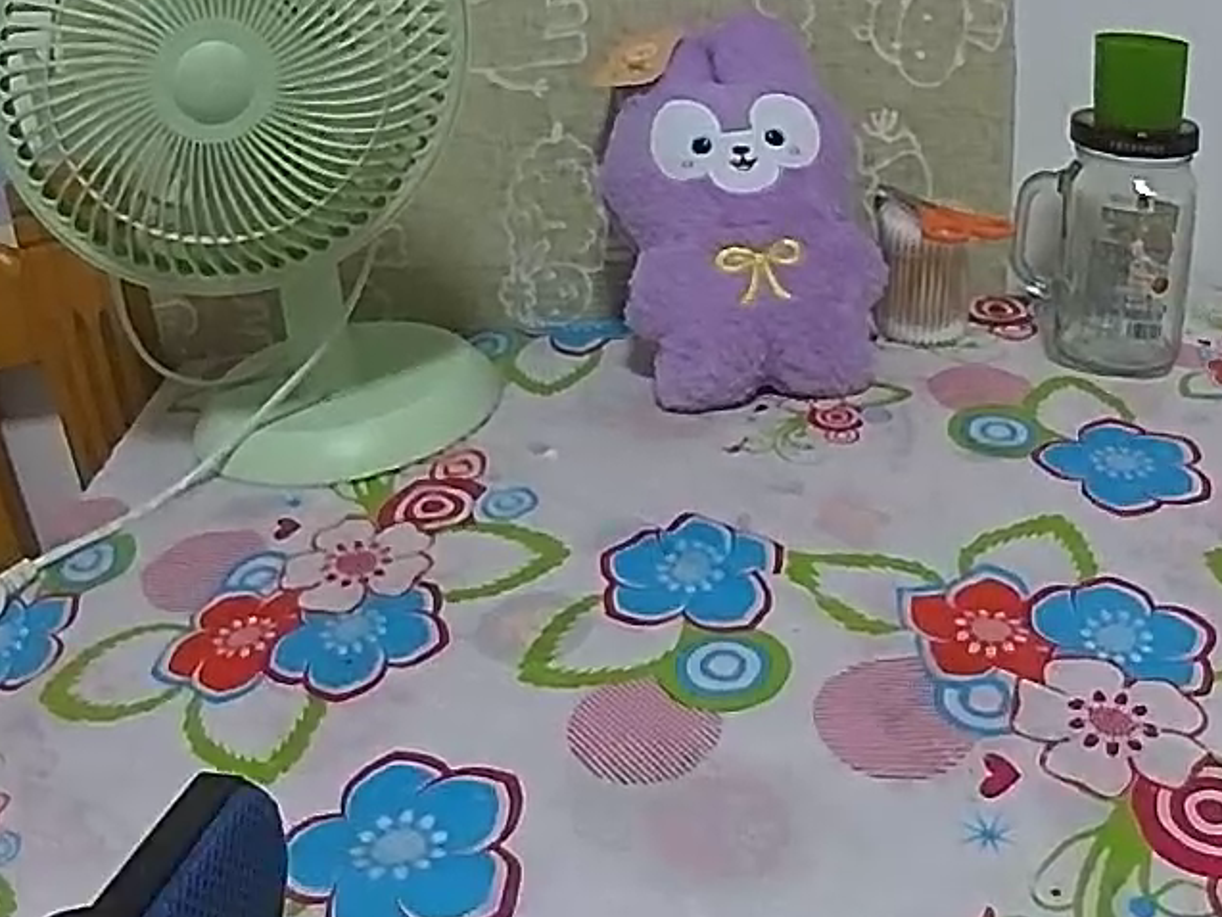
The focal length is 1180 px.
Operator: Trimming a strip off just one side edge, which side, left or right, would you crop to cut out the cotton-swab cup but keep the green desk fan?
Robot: right
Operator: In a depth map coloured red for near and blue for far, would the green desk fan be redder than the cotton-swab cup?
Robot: yes
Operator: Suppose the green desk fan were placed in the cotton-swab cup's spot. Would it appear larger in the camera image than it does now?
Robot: no
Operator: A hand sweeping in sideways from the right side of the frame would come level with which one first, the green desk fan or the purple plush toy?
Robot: the purple plush toy
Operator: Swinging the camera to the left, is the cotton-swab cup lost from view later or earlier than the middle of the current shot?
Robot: earlier
